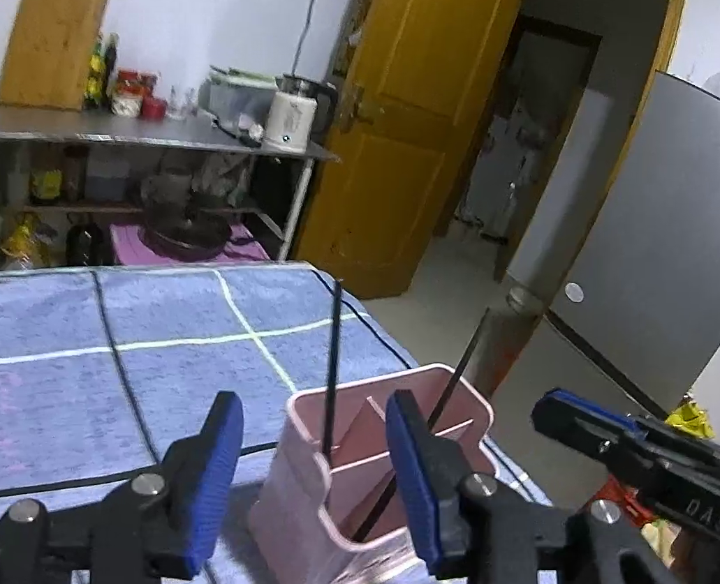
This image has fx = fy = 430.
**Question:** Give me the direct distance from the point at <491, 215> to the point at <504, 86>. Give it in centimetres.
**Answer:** Best guess: 126.8 centimeters.

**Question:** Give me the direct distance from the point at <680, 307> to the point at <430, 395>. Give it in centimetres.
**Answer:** Best guess: 93.2 centimeters.

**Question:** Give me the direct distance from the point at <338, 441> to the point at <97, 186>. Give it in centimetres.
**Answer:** Best guess: 136.4 centimeters.

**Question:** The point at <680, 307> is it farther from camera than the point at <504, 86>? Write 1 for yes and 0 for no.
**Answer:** 0

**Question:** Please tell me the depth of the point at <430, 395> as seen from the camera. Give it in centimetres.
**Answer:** Around 33.7 centimeters.

